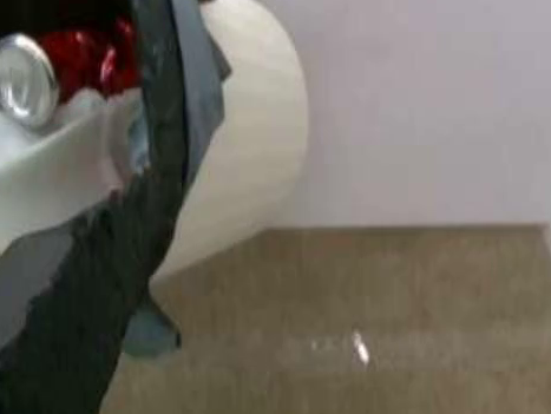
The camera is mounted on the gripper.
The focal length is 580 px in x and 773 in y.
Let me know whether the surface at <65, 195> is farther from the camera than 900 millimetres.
nope
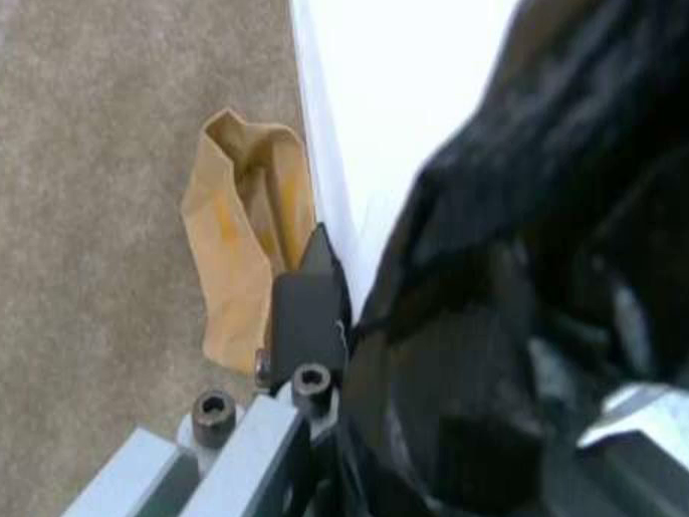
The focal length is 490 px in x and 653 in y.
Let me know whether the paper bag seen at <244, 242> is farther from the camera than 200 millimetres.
yep
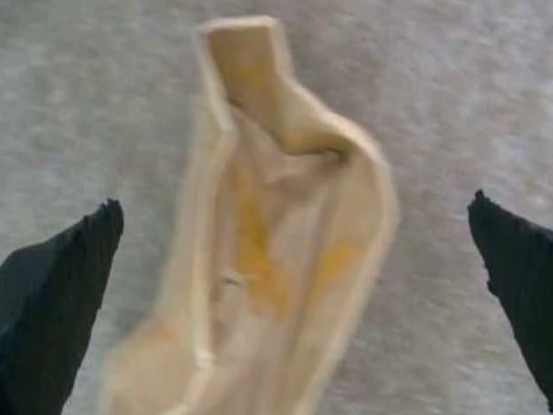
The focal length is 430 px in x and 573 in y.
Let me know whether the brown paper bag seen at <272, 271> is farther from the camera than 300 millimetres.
nope
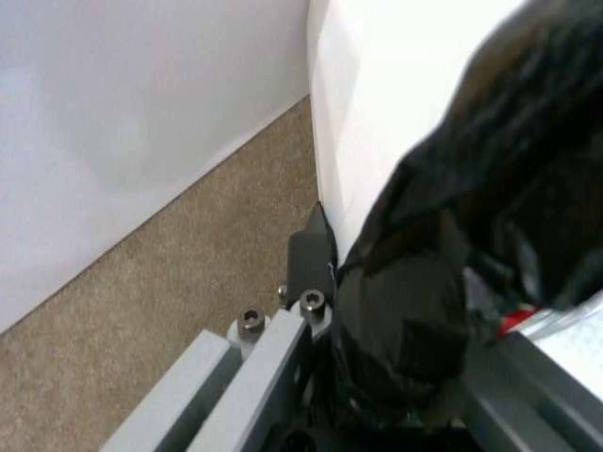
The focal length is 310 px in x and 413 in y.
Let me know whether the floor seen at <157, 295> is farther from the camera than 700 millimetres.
nope
